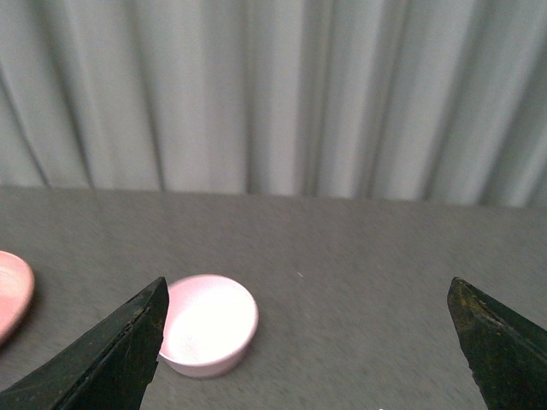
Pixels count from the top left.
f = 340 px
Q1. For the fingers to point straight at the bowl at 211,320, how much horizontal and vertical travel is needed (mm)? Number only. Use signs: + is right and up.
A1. (-88, -269)

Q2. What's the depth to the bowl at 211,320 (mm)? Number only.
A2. 432

